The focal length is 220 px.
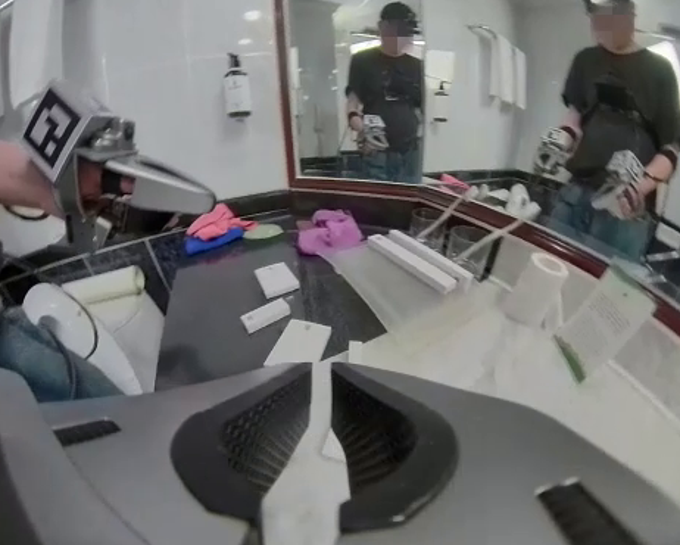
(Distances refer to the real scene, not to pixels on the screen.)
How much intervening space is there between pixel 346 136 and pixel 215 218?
42.7 centimetres

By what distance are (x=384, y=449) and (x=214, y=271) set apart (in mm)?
477

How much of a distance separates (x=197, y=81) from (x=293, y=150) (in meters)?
0.328

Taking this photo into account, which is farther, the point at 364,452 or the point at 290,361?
the point at 290,361

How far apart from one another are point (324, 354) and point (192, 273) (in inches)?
14.00

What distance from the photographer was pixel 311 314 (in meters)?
0.350

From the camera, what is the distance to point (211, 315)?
33.7 cm

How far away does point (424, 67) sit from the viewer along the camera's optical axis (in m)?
0.365

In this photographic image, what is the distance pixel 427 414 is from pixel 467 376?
0.248 meters

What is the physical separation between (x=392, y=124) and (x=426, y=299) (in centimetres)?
42.1

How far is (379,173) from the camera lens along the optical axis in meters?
0.548

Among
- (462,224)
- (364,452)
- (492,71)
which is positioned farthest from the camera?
(492,71)

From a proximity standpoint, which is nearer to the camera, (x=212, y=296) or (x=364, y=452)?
(x=364, y=452)

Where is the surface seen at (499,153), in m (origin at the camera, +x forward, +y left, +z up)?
(1.133, -1.029, 0.722)

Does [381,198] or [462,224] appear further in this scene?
[381,198]

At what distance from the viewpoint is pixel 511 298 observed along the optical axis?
32.9 centimetres

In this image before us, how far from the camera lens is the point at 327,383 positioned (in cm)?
25.4

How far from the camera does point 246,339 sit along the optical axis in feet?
0.994

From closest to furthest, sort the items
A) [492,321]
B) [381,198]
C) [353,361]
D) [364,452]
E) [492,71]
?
[364,452] < [353,361] < [492,321] < [381,198] < [492,71]

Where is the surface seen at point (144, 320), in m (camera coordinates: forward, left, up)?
(0.532, 0.584, -0.160)

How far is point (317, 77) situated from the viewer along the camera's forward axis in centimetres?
46.0

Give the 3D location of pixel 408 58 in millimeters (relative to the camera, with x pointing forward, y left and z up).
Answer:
(361, -165, 475)

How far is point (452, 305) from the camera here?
0.323m
